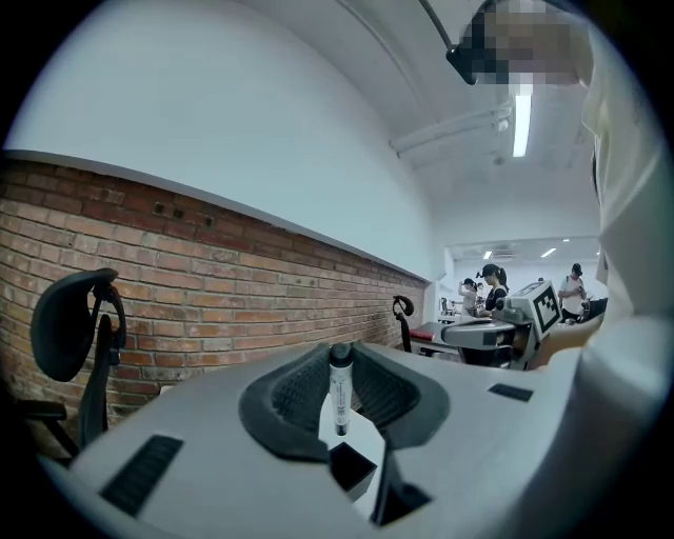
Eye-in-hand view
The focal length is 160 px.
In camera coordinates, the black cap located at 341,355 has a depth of 10 centimetres.
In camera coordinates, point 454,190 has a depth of 241 centimetres.
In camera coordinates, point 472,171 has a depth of 184 centimetres.
